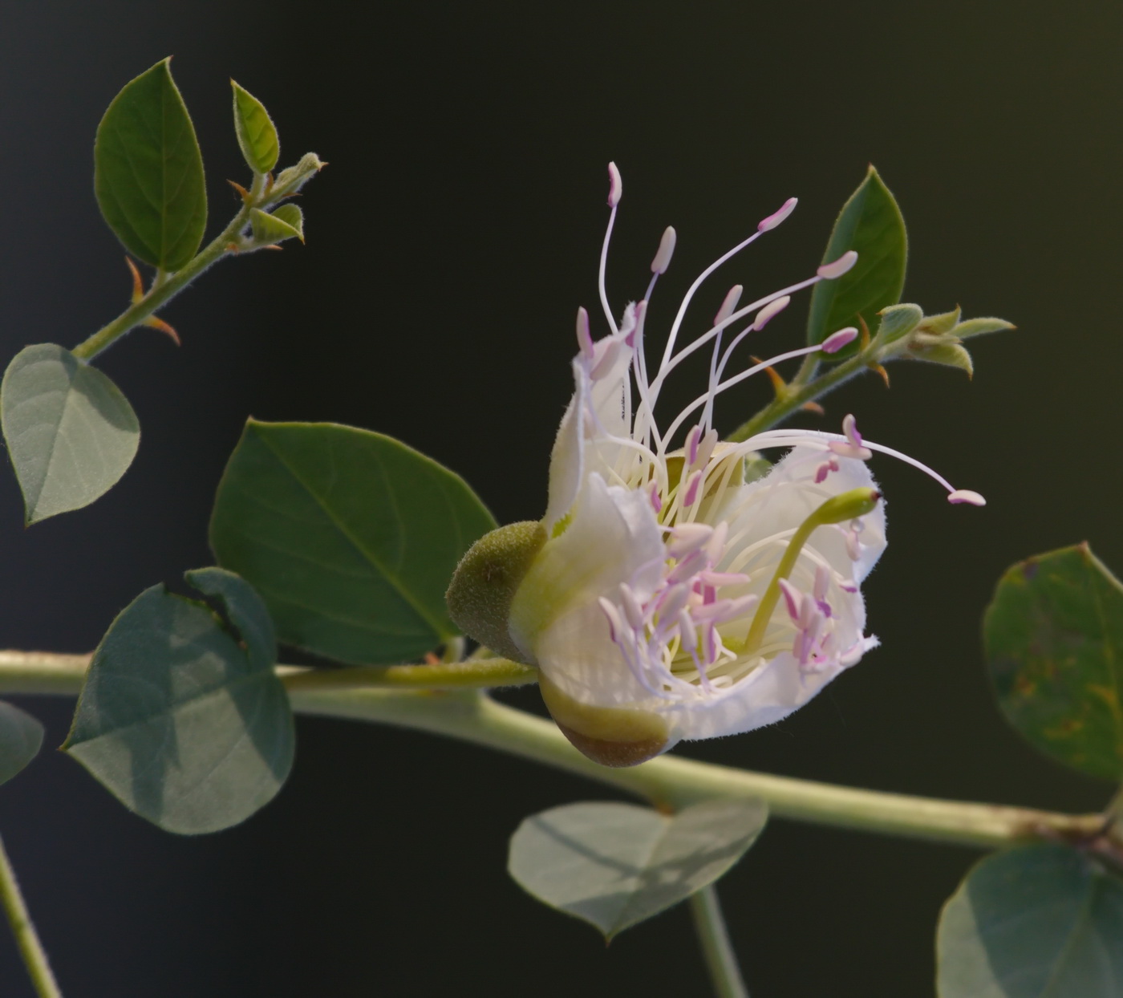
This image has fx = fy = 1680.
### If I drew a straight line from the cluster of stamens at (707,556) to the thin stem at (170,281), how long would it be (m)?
0.065

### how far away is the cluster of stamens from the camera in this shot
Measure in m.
0.158

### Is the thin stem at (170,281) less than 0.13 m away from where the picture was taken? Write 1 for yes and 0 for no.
0

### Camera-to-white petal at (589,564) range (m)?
0.161

